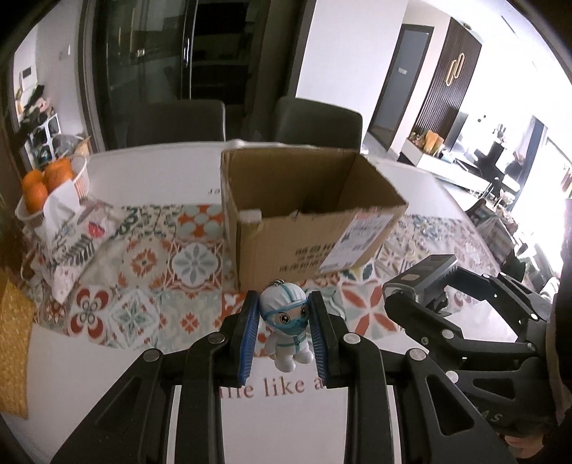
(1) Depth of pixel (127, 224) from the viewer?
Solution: Depth: 36.2 cm.
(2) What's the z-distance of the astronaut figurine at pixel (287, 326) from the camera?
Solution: 10.7 cm or so.
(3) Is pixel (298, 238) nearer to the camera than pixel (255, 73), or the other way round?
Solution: Pixel (298, 238) is nearer the lens.
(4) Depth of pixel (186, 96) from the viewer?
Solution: It's roughly 117.5 cm from the lens.
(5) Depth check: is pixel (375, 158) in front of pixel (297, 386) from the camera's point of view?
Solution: no
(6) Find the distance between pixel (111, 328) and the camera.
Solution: Roughly 23.7 cm.
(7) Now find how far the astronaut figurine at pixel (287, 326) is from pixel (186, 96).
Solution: Straight line: 164.9 cm.
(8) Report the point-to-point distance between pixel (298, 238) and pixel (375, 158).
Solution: Estimated: 65.2 cm.
